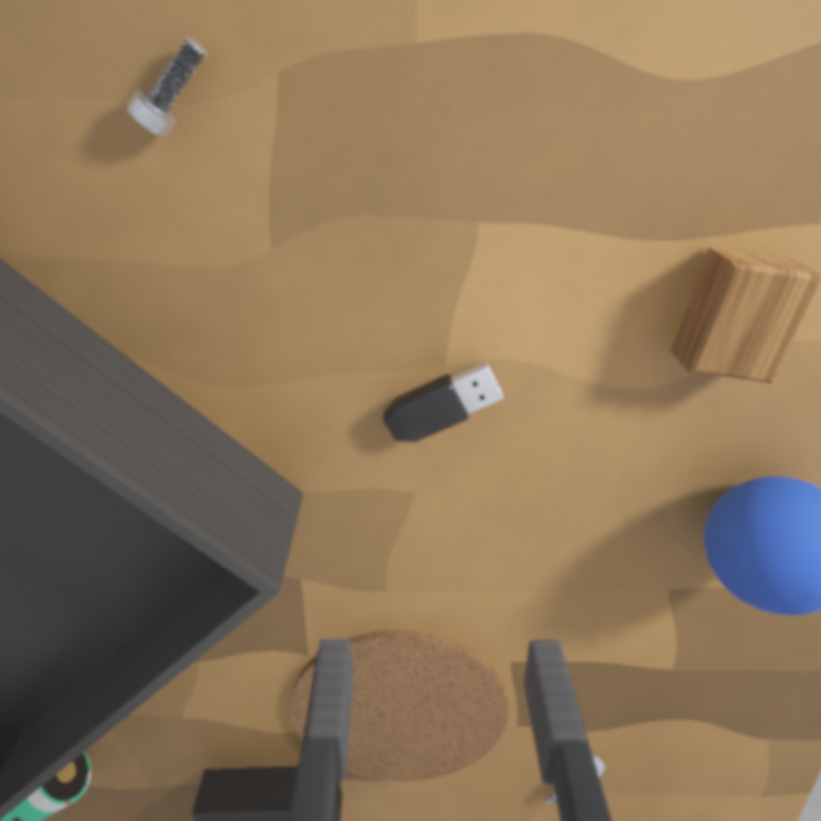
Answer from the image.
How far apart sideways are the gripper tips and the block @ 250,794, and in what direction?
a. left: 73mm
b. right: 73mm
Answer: a
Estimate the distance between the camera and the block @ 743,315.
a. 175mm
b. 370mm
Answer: a
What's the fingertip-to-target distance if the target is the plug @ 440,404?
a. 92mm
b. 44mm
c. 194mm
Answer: a
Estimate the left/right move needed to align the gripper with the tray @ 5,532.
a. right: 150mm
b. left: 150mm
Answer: b
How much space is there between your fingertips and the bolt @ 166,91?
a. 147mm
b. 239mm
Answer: a
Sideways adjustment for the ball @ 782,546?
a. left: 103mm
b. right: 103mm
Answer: b
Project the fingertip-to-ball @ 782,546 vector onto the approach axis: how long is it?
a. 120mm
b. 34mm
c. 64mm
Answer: c
